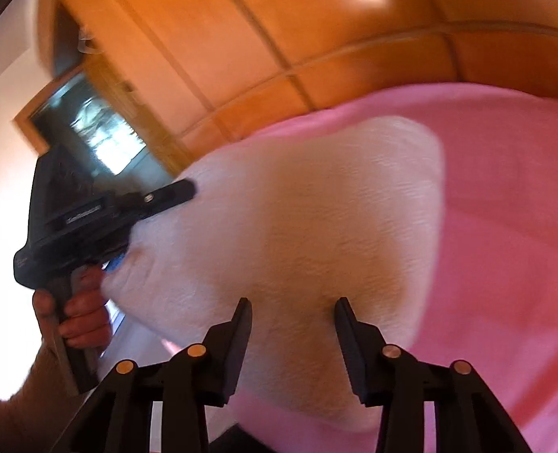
the spot at [399, 70] farther than the spot at [326, 345] by:
23.1 cm
depth at the spot at [493, 152]:
18.3 cm
distance camera to the spot at [391, 58]:
33.4 cm
